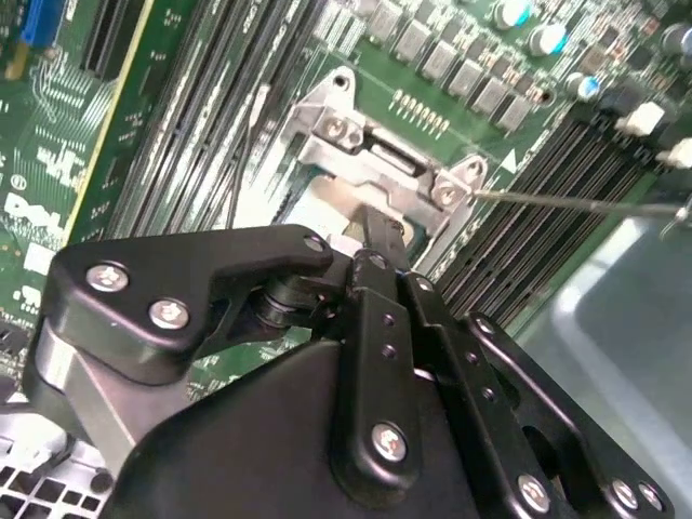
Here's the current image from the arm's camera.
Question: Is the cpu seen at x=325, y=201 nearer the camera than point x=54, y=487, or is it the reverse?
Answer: The cpu seen at x=325, y=201

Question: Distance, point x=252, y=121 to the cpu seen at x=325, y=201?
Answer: 0.037 m

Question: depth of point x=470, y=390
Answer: 0.083 m

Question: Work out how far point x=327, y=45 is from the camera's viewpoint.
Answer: 0.137 m

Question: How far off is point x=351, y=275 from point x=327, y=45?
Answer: 0.077 m

